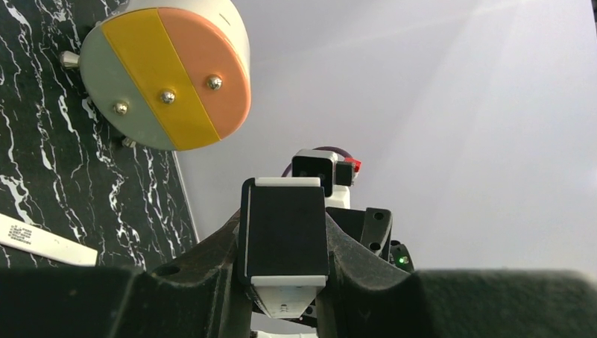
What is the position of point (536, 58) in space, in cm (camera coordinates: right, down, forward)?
(51.5, -23.9, 70.9)

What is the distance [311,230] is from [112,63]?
469 mm

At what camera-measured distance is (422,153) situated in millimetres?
758

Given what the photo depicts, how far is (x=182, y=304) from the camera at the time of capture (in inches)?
1.82

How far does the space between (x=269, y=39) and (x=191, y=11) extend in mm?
364

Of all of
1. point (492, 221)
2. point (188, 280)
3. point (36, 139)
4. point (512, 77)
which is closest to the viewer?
point (188, 280)

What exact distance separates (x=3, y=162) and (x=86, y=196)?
0.12 meters

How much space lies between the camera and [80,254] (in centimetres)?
41.2

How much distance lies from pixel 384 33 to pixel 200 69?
1.521ft

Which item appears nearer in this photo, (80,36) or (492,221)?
(80,36)

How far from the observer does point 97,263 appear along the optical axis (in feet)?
1.43

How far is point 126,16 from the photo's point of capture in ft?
1.32

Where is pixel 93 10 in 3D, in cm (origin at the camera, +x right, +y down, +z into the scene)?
(-36.4, -28.0, 55.7)

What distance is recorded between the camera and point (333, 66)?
2.474ft

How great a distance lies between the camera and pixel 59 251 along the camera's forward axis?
381 mm

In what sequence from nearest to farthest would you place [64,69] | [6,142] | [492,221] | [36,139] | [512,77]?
[6,142]
[36,139]
[64,69]
[512,77]
[492,221]

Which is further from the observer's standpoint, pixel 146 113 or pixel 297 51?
pixel 297 51

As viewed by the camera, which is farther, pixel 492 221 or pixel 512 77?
pixel 492 221

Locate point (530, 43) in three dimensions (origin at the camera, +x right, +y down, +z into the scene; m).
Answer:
(0.500, -0.270, 0.706)

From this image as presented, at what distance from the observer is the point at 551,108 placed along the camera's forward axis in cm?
71.8

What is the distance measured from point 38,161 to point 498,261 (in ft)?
3.03

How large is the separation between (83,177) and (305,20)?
56.8cm

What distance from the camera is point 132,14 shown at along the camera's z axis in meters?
0.40
